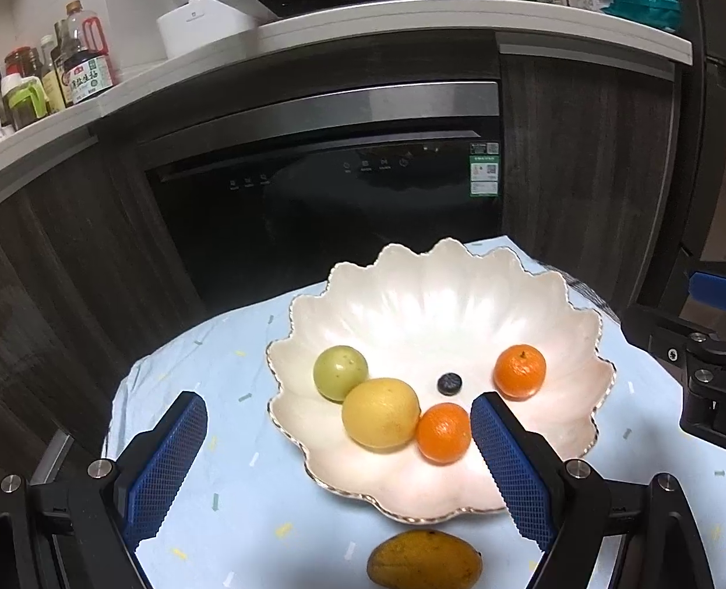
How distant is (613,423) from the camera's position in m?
0.249

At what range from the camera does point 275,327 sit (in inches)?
16.24

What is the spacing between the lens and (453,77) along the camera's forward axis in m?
0.405

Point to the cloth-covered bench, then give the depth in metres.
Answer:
[238, 490], 0.256 metres

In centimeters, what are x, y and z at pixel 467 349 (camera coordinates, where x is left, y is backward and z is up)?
(-10.4, -34.3, -5.4)

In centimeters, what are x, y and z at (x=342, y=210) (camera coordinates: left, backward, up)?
(3.2, -55.4, 13.1)

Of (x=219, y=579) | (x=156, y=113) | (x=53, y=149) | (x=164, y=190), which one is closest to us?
(x=219, y=579)

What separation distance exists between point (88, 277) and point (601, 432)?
69.1cm

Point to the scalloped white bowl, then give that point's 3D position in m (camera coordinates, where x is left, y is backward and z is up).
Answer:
[436,304], at (-0.078, -0.377, -0.010)

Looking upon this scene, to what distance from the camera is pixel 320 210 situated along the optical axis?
21.92 inches

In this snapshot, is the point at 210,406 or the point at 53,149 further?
the point at 53,149

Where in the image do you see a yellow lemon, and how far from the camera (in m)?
(381,414), 0.247 m

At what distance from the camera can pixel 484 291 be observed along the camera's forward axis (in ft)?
1.194

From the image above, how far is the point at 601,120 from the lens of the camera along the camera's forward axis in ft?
1.314

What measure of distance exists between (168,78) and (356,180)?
0.327m

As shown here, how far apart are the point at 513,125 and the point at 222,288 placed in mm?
600

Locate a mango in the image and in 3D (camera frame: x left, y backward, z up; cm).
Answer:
(425, 564), at (-4.2, -17.5, -16.7)

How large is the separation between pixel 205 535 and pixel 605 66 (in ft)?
2.335

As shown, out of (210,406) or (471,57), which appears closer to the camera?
(210,406)

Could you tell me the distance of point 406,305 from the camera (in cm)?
37.6

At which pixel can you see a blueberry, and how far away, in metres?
[449,383], 0.302 metres

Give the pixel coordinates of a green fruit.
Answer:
[340, 372]

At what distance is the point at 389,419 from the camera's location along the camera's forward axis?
246mm
